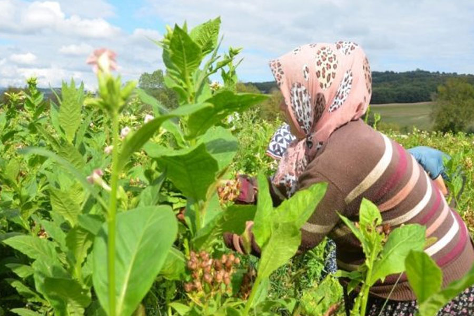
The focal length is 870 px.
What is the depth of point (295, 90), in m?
2.62
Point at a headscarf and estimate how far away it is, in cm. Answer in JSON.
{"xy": [318, 100], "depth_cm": 257.2}
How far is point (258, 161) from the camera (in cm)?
352.8
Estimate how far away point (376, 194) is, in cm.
241.2
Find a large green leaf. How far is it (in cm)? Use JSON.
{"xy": [221, 110], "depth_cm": 159.9}
